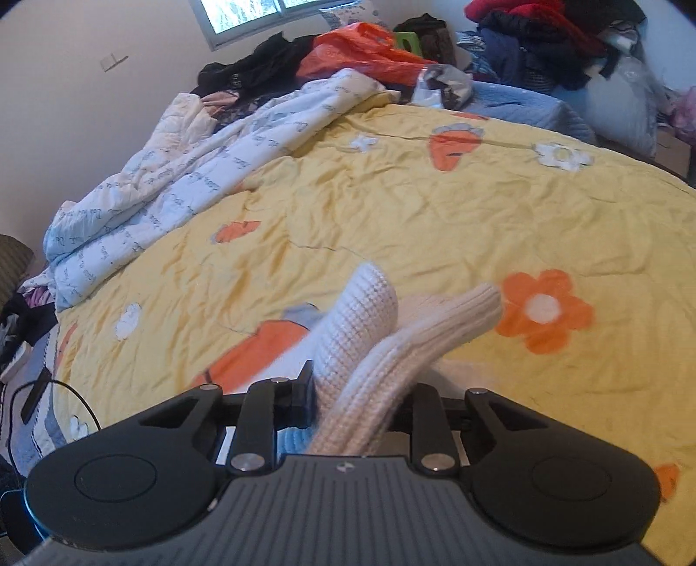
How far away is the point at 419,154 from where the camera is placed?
18.74 inches

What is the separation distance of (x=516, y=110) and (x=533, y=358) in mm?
558

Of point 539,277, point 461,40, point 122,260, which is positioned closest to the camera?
point 539,277

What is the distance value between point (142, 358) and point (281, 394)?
1.275ft

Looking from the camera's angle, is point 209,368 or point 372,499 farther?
point 209,368

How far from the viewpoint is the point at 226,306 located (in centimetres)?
38.6

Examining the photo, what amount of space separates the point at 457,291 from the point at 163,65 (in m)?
2.08

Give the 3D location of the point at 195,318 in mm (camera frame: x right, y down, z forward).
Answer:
(-193, 35, 388)

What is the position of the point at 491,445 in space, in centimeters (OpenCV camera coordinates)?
(3.4, 3.5, 6.2)

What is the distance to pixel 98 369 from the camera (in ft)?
1.28

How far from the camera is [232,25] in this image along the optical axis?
1.47 metres

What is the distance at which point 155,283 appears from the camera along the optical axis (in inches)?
18.54

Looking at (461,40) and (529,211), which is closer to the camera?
(529,211)

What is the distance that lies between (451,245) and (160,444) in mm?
342

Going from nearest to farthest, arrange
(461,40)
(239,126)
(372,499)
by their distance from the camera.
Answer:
1. (372,499)
2. (239,126)
3. (461,40)

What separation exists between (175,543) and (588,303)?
33.8 centimetres

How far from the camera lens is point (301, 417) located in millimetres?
91

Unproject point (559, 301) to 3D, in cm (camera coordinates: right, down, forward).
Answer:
(20.6, 0.9, 26.1)

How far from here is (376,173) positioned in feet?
1.55

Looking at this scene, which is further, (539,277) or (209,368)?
(209,368)

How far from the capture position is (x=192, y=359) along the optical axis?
1.146 ft

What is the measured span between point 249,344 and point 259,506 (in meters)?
0.31

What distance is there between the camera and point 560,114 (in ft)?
1.65
